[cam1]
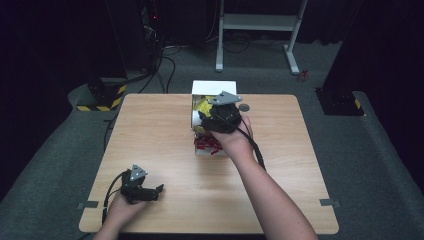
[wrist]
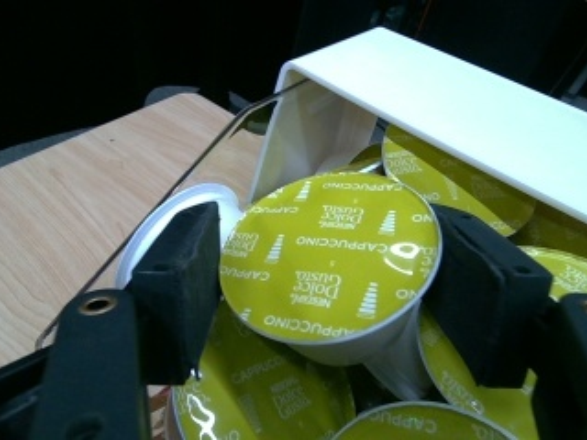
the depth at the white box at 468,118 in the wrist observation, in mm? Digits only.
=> 127
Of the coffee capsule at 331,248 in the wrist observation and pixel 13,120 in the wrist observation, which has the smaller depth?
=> coffee capsule at 331,248 in the wrist observation
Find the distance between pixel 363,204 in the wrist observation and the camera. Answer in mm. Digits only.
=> 101
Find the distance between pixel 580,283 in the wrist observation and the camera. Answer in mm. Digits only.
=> 100
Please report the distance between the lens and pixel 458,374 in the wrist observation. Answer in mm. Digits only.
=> 81
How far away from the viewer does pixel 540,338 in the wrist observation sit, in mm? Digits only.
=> 71
